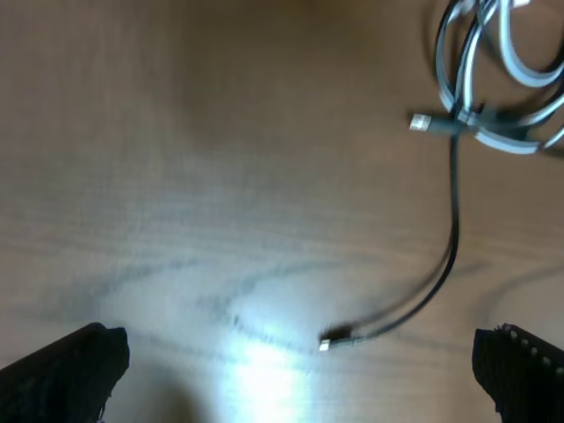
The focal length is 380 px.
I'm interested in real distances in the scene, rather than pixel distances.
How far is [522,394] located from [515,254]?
0.826ft

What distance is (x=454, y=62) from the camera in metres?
0.26

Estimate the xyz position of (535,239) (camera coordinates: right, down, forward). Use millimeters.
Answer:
(204, 22, 294)

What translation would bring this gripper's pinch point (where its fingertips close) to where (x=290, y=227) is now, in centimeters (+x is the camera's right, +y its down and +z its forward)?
(0.2, -2.3, 17.1)

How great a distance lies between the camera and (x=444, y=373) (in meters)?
0.30

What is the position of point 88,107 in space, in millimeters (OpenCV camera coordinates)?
(-117, -63, 237)

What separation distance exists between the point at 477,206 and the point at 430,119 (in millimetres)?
78

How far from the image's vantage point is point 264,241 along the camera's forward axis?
0.871 feet

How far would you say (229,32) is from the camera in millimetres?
239

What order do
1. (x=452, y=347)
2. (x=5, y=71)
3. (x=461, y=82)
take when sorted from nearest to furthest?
(x=5, y=71) < (x=461, y=82) < (x=452, y=347)

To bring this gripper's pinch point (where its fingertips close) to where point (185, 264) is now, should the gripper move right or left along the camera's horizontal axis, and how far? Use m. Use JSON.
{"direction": "left", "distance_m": 0.069}

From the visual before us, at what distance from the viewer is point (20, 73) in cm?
22.9

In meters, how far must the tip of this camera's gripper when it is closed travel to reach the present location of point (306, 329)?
0.20

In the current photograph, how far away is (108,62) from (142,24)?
31mm

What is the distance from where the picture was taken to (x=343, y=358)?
11.43 inches

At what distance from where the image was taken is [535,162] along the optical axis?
28.2cm

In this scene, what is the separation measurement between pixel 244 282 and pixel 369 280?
9.2 cm

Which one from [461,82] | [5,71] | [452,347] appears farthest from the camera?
[452,347]

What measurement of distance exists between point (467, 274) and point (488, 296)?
0.03 m

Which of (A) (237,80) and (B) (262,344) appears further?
(B) (262,344)

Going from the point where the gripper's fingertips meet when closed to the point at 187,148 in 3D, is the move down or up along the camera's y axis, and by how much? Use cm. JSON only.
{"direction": "up", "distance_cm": 7.4}

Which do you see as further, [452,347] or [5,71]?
[452,347]

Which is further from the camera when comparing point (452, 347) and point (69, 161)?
point (452, 347)

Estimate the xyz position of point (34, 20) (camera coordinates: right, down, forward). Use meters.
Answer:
(-0.141, -0.109, 0.225)

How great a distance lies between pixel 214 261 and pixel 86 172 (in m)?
0.10

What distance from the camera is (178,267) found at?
0.857 feet

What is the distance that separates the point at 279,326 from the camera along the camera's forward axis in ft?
0.91
